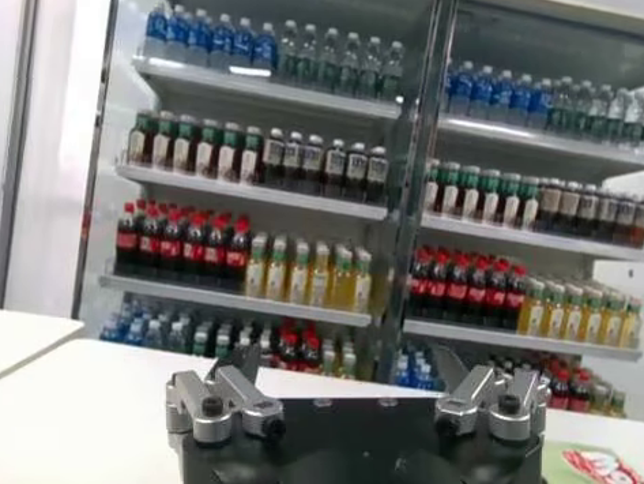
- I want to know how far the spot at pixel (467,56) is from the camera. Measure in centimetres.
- 175.3 cm
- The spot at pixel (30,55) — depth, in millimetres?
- 2002 mm
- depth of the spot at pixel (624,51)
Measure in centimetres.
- 159.3 cm
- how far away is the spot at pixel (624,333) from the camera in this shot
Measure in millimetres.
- 1569 mm
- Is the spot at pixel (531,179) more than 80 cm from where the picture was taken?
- yep
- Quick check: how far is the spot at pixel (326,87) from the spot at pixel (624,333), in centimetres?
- 134.8 cm
